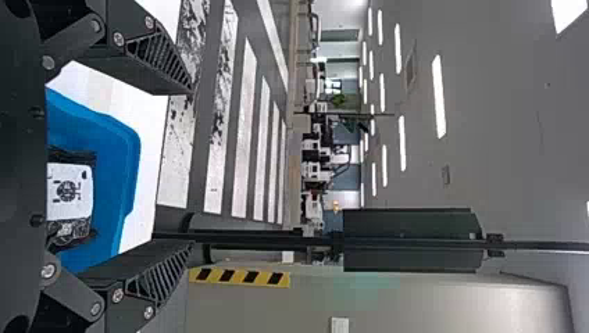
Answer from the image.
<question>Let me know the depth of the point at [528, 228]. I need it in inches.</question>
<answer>96.0 inches.</answer>
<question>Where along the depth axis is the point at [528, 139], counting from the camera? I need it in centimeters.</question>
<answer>246.3 centimeters.</answer>
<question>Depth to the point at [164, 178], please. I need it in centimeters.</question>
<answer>200.5 centimeters.</answer>
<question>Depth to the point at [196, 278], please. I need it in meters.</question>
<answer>2.312 meters.</answer>
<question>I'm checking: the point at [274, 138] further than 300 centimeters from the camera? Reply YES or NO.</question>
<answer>YES.</answer>
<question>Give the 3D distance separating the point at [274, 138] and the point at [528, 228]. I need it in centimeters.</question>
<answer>406.3 centimeters.</answer>
